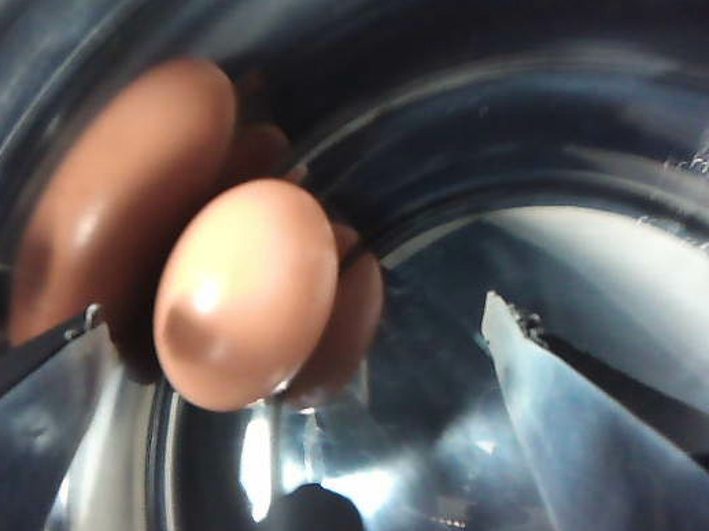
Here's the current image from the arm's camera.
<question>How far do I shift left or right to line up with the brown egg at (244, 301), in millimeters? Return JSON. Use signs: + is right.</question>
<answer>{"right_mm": -13}</answer>
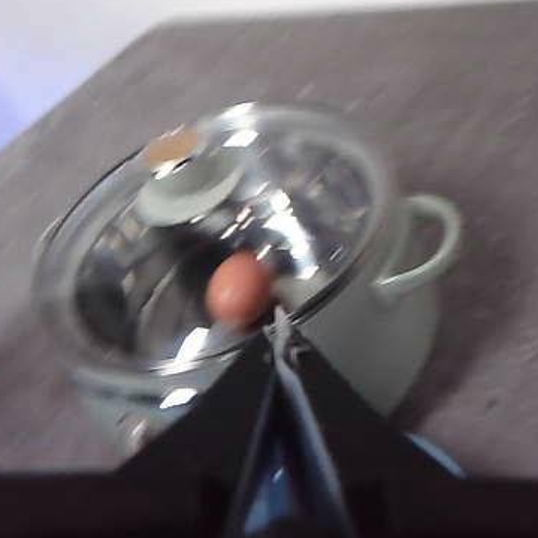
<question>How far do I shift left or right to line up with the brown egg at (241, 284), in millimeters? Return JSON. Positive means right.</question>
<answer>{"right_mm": -28}</answer>
